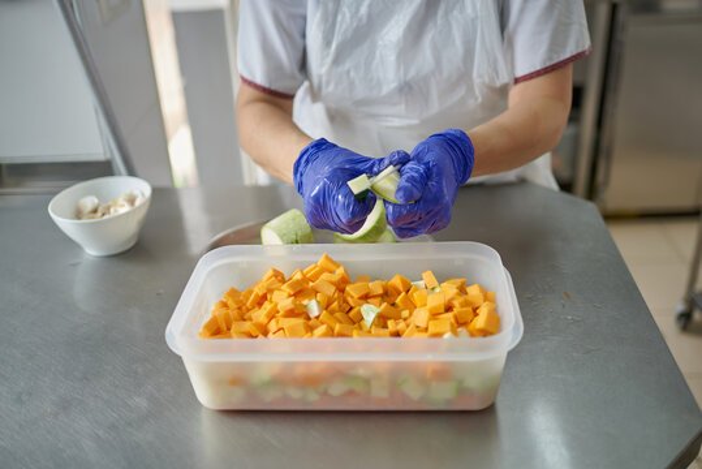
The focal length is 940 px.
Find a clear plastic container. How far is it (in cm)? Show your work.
Location: (337, 355)
Opposite edges: (166, 339), (520, 334)
Apparent size = sqrt((520 - 166)^2 + (339 - 334)^2) = 354 px
Actual size ≈ 32.1 cm
Distance = focal length * actual size / apparent size = 940 * 32.1 / 354 = 85.2 cm
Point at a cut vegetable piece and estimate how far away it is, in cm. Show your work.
Location: (287, 229)
Opposite edges: (261, 233), (310, 227)
Apparent size = sqrt((310 - 261)^2 + (233 - 227)^2) = 49 px
Actual size ≈ 5.6 cm
Distance = focal length * actual size / apparent size = 940 * 5.6 / 49 = 107.4 cm
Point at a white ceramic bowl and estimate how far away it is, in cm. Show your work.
Location: (107, 226)
Opposite edges: (54, 220), (147, 209)
Apparent size = sqrt((147 - 54)^2 + (220 - 209)^2) = 94 px
Actual size ≈ 11.2 cm
Distance = focal length * actual size / apparent size = 940 * 11.2 / 94 = 112.0 cm
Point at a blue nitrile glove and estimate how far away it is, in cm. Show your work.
Location: (332, 186)
Opposite edges: (305, 213), (403, 151)
Apparent size = sqrt((403 - 305)^2 + (213 - 151)^2) = 116 px
Actual size ≈ 11.8 cm
Distance = focal length * actual size / apparent size = 940 * 11.8 / 116 = 95.6 cm
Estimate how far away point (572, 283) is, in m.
1.029
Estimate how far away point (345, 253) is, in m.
0.969
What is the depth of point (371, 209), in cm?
97.4
